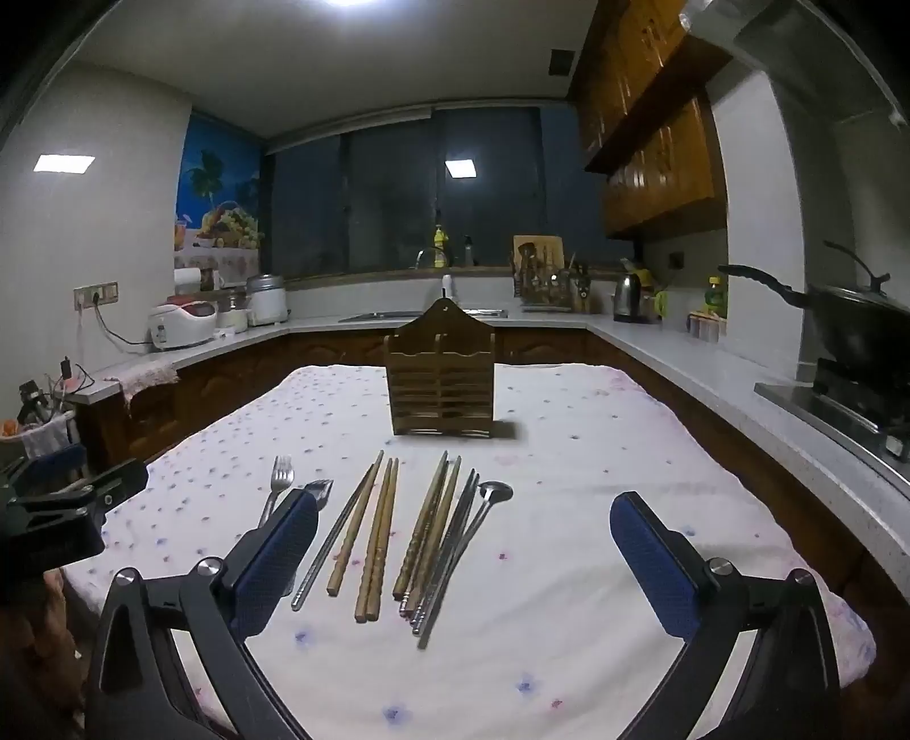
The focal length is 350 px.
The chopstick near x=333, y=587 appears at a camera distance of 21.7 centimeters.
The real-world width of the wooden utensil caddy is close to 14.6 centimeters.
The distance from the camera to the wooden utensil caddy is 46.0 centimeters.
